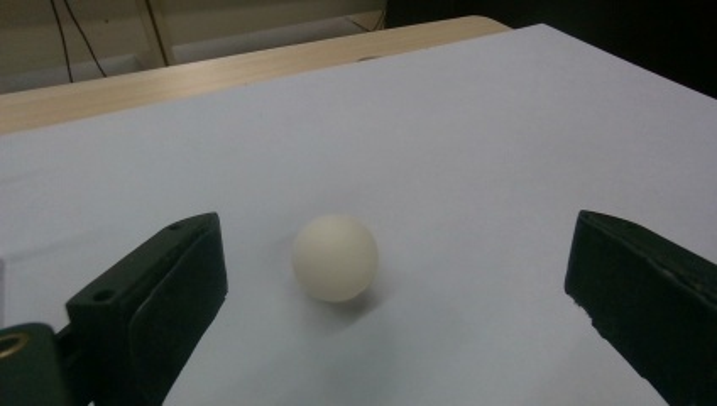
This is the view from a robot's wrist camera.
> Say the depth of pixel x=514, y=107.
319 millimeters.
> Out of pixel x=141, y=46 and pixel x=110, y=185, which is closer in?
Pixel x=110, y=185.
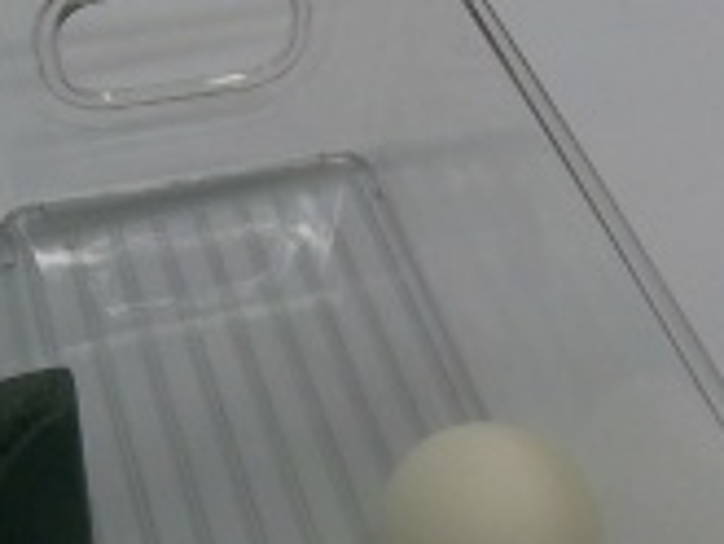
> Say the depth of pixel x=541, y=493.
157 millimeters.
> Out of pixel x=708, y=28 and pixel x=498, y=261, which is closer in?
Pixel x=498, y=261.
